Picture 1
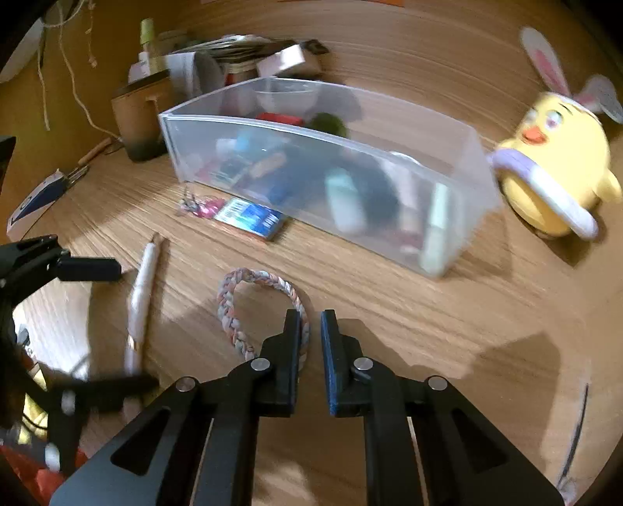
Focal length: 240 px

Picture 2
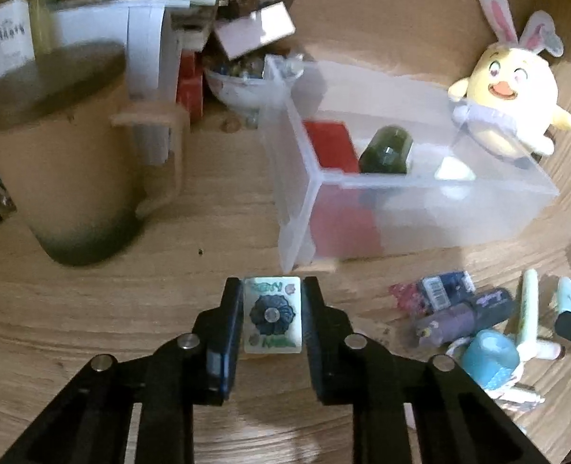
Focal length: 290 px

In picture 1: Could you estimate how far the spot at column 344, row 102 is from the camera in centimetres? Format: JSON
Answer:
{"answer_cm": 22.8}
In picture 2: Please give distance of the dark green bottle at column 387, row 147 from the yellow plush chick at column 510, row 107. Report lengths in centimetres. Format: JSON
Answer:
{"answer_cm": 25.6}
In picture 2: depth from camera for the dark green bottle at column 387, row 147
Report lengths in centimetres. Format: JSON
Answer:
{"answer_cm": 21.2}
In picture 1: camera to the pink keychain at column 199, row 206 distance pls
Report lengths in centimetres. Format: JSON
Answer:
{"answer_cm": 19.1}
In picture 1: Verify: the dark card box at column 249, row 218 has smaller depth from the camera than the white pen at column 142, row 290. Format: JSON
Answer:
{"answer": false}
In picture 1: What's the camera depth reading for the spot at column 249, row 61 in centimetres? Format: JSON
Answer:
{"answer_cm": 25.8}
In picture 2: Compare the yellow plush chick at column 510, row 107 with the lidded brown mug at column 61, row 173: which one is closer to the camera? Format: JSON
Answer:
{"answer": "lidded brown mug"}
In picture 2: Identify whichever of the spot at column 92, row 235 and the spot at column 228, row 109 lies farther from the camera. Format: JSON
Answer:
{"answer": "spot at column 228, row 109"}
